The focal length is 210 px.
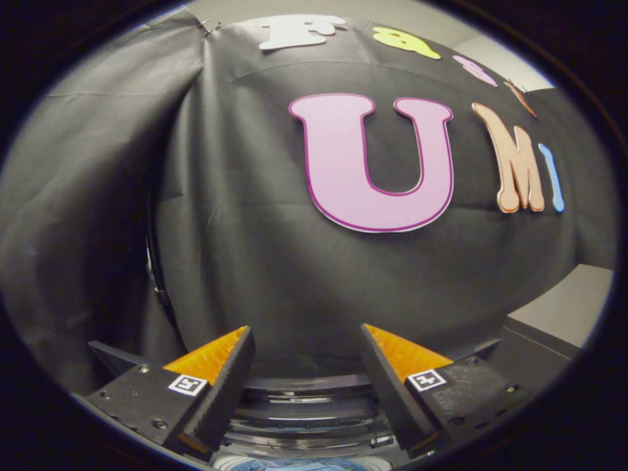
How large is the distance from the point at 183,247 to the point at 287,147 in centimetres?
26.3

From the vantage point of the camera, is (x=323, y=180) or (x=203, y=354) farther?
(x=323, y=180)

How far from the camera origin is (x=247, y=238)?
346 mm

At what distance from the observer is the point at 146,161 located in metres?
0.258

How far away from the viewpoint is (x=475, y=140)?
1.022ft

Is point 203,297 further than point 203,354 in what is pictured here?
Yes

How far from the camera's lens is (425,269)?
34.1 centimetres

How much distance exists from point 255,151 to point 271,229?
0.165 meters

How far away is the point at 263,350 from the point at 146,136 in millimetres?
500

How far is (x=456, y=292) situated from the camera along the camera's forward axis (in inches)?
13.38

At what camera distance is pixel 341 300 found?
348mm

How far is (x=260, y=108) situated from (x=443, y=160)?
1.195 feet

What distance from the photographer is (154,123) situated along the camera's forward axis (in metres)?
0.245

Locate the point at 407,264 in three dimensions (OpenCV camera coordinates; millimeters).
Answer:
(161, 56, 342)

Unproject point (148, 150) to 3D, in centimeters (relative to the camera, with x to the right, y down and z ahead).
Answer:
(-28.1, -17.2, 25.5)

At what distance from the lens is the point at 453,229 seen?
1.093 feet
